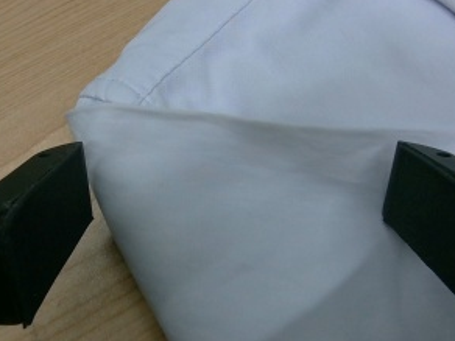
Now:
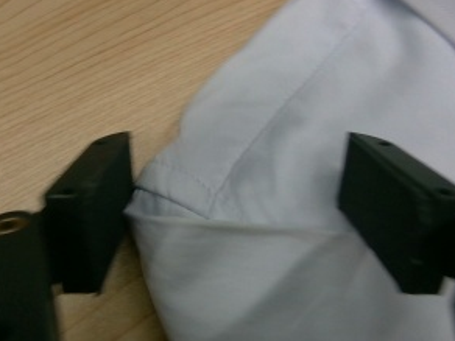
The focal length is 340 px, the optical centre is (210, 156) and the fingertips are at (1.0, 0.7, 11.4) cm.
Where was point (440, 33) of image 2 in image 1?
out of view
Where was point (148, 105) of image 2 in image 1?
[108, 38]
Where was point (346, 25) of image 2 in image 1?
out of view
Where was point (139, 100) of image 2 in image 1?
[101, 35]
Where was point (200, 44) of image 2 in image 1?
out of view
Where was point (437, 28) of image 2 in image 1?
out of view
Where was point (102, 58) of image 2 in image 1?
[73, 4]
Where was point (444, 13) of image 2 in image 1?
out of view
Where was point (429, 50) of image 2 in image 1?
out of view
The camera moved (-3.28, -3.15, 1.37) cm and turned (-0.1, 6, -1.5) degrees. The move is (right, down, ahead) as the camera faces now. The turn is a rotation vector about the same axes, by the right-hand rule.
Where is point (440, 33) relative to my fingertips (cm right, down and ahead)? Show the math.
In image 1: out of view, so can't triangulate
Depth by eye ≈ 12.1 cm
Right of the camera = (x − centre x) × depth / focal length = (440 − 210) × 12.1 / 340 = 8.2 cm
Down from the camera = (y − centre y) × depth / focal length = (33 − 156) × 12.1 / 340 = -4.4 cm
From the fingertips = (right, down, depth) − fingertips = (8.2, -4.4, 12.1) − (1.0, 0.7, 11.4) = (7.2, -5.1, 0.7) cm
Would the fingertips close on that exact spot? no
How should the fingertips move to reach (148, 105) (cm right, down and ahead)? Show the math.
In image 1: (108, 38)
Lens distortion: small
With the camera's turn undone = (108, 38) rotated by (0.1, -6, 1.5) degrees = (71, 30)
Shift in x = 71 − 148 = -77 px
Pixels from centre = 71 − 210 = -139 px
Depth = (focal length × move right − pixels from centre × move ahead) / shift = (340 × (-3.28) − (-139) × 1.37) / (-77) = (-1115.2 − (-190.43)) / (-77) = -924.77 / (-77) = 12.0 cm
Right of the camera = (x − centre x) × depth / focal length = (148 − 210) × 12.0 / 340 = -2.2 cm
Down from the camera = (y − centre y) × depth / focal length = (105 − 156) × 12.0 / 340 = -1.8 cm
From the fingertips = (right, down, depth) − fingertips = (-2.2, -1.8, 12.0) − (1.0, 0.7, 11.4) = (-3.2, -2.5, 0.6) cm
Would the fingertips close on that exact spot? no
